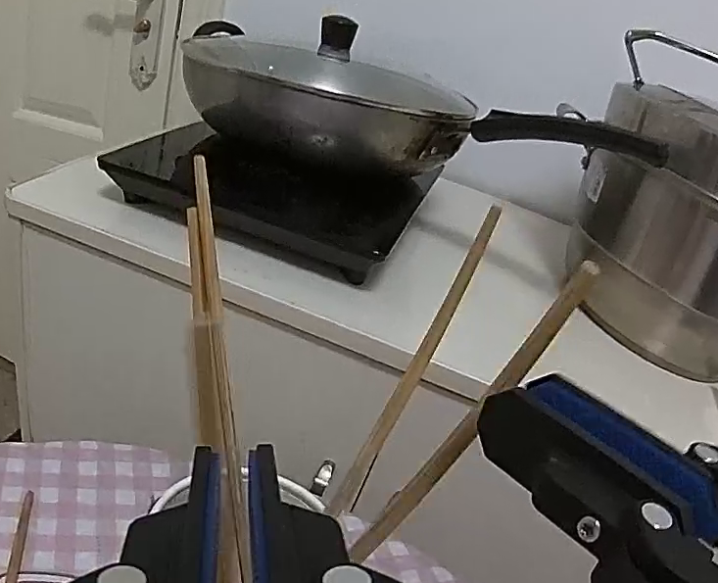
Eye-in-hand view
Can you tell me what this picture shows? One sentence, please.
Black gripper jaws with blue pads are near several thin wooden sticks, with a lidded metal pan on a cooktop and a large metal pot on a white counter behind them.
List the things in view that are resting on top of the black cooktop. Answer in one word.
Pan
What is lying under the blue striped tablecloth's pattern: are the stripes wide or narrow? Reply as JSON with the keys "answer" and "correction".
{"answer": null, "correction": "The tablecloth isn't blue or striped; it has pink and white checks."}
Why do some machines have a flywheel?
A flywheel stores energy as it spins, which helps keep the machine's speed steady.
Distance of the point at x=109, y=544 from the lens?
11.9 in
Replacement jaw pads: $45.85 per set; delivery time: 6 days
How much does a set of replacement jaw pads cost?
$45.85 per set
Work out how far the point at x=370, y=372 is from the white door at x=53, y=3.
36.9 in
